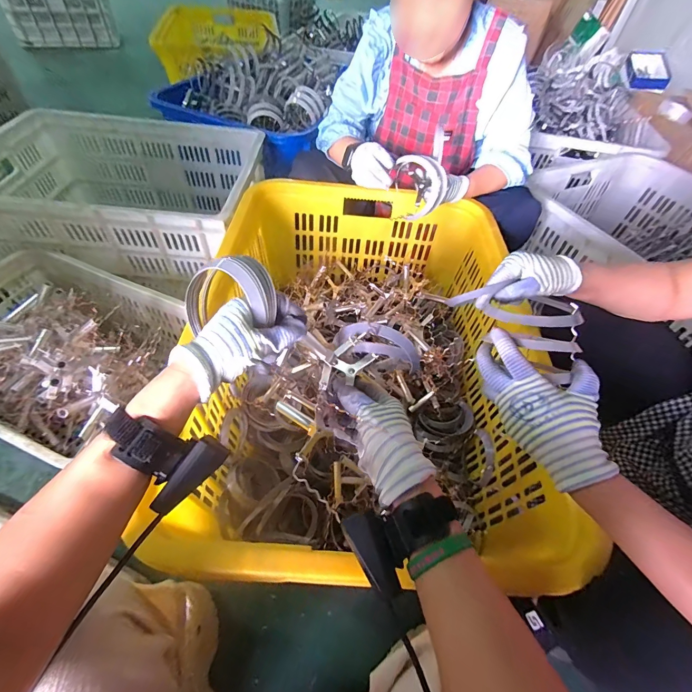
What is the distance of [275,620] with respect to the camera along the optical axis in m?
0.675

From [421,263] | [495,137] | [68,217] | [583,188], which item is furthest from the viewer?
[583,188]

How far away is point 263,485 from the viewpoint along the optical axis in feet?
2.667

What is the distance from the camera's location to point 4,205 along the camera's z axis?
768 mm

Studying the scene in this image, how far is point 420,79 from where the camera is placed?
827mm

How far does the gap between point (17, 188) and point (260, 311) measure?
1150 mm

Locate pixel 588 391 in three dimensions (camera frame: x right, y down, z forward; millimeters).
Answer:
(261, 49, 381)

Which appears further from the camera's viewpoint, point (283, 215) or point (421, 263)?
point (421, 263)

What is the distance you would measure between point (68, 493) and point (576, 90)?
2.007m

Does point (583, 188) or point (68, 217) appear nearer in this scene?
point (68, 217)

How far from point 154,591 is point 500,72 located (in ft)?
3.935

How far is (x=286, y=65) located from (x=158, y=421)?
154.6 centimetres

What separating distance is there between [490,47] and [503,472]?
92.1 cm

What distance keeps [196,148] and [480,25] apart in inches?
33.17

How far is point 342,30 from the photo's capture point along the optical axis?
196.5cm

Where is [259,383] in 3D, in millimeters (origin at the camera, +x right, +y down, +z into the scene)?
(-202, 87, 810)

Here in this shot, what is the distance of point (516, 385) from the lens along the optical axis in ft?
1.282

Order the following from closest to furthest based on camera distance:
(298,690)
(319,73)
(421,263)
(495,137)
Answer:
(298,690), (495,137), (421,263), (319,73)

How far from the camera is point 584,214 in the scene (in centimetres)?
135.4

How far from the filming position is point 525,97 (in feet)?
2.696

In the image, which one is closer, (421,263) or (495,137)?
(495,137)

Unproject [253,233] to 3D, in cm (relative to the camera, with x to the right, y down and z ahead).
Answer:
(-21.2, -25.7, 79.7)

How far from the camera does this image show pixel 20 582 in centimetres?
22.6
